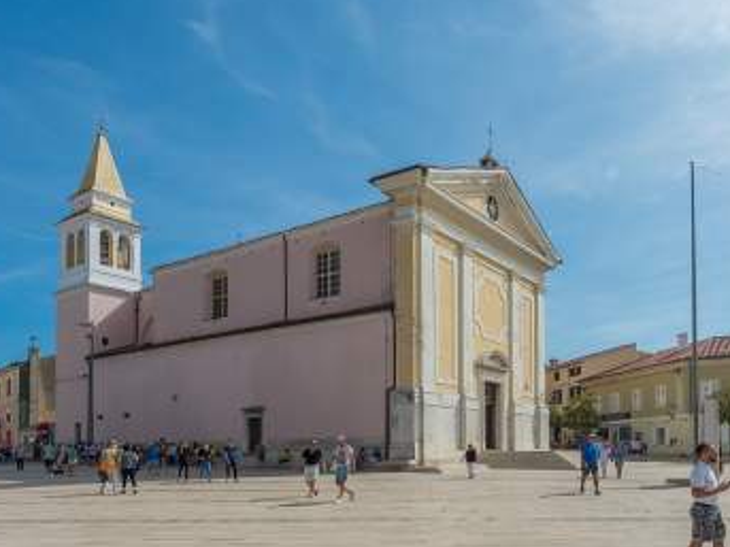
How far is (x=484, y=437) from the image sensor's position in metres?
37.4

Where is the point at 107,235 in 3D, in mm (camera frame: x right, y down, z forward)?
(-14590, -2151, 51120)

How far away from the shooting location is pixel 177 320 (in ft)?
149

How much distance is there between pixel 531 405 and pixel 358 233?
1250 centimetres

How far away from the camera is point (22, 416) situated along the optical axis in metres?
77.1

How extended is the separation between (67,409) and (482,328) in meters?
25.5

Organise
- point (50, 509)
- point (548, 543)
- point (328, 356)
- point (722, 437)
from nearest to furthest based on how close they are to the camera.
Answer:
point (548, 543) < point (50, 509) < point (328, 356) < point (722, 437)

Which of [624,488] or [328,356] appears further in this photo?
[328,356]

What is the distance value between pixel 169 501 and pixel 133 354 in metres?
26.5

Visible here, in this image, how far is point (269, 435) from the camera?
124 feet

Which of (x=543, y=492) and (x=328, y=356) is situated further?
(x=328, y=356)

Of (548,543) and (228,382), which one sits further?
(228,382)

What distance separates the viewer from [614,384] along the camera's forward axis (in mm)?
67075

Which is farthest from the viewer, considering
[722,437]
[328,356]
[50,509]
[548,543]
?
[722,437]

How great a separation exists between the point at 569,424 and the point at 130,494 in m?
46.7

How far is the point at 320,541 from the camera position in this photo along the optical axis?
12.4 metres

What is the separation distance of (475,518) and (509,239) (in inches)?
1026

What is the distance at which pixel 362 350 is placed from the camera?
3478cm

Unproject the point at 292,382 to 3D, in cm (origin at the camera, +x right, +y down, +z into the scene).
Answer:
(-303, 457, 3728)

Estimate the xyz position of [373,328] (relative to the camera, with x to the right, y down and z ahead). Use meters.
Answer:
(0.34, 2.17, 34.57)

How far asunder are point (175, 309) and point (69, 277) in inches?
352

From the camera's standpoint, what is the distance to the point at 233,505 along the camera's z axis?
61.7 feet

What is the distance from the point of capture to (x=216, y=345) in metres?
41.1
